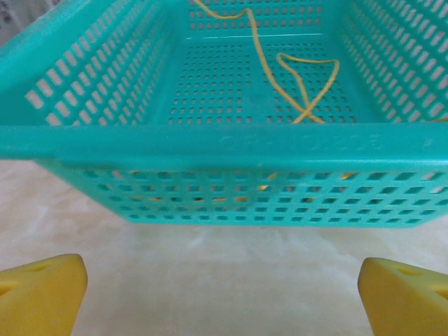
TCP advance needed to reach the teal basket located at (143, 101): 6.9 in.
the teal basket L/R of the fingertips: Left.
